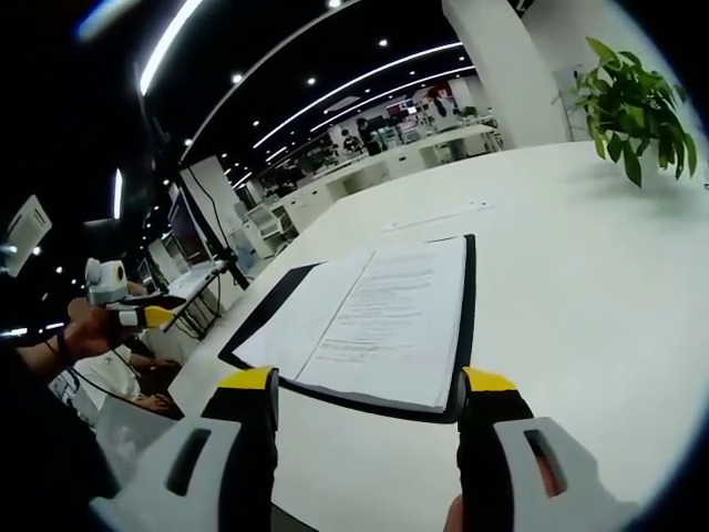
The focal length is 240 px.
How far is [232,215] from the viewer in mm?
3960

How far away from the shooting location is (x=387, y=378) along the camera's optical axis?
221mm

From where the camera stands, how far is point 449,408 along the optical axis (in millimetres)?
173

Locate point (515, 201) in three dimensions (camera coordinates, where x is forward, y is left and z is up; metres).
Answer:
(0.418, -0.334, 0.154)

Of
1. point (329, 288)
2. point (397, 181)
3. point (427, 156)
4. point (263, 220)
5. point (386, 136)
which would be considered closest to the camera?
point (329, 288)

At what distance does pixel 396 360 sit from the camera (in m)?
0.24

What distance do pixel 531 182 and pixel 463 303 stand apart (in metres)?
0.45

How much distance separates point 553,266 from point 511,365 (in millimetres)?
161

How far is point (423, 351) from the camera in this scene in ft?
0.76

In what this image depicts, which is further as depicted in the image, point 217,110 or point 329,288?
point 217,110

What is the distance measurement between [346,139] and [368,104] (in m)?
1.22

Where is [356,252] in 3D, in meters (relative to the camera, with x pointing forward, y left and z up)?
(0.543, 0.016, 0.045)

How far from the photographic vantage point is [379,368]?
0.777ft

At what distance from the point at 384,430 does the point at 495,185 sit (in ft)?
2.02

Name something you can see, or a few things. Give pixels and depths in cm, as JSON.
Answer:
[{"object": "folder", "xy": [264, 317], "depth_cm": 47.5}]

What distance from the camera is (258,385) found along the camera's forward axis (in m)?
0.12

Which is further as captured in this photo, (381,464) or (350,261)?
(350,261)

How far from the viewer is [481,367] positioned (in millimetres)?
192
